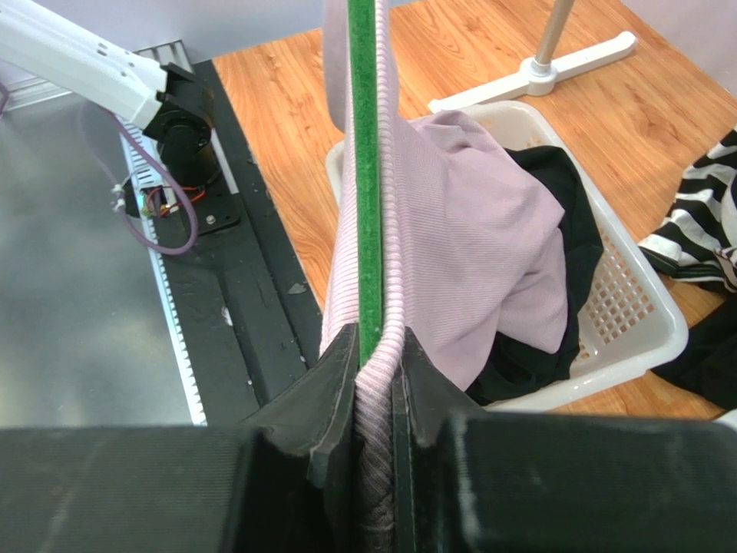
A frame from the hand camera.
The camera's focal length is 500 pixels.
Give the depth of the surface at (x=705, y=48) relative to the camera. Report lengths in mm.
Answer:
758 millimeters
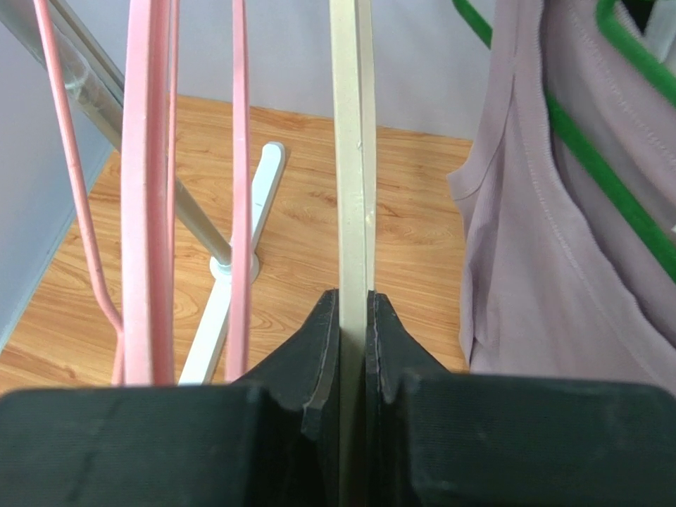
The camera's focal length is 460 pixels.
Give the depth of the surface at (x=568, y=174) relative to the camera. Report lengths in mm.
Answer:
236 millimeters
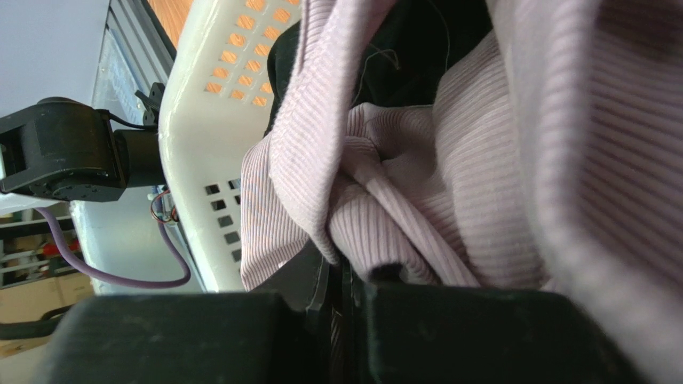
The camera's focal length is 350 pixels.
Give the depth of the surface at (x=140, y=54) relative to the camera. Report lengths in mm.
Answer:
467 millimeters
